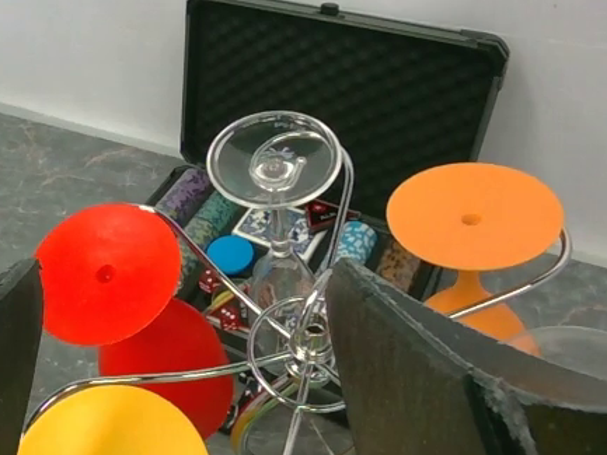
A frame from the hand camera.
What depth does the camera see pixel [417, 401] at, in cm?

Pixel [417, 401] sits about 9.6 centimeters away.

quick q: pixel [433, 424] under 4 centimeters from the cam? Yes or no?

No

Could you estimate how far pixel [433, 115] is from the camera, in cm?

It's 61.7 centimeters away.

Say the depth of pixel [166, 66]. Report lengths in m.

It's roughly 0.774 meters from the lens.

